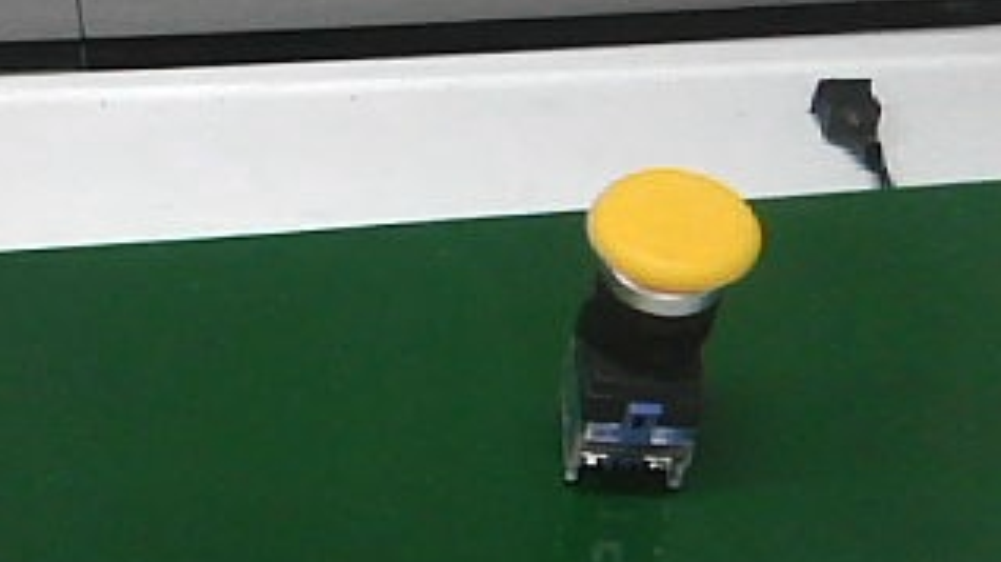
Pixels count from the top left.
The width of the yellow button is 4 cm.
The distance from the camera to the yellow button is 34 cm.
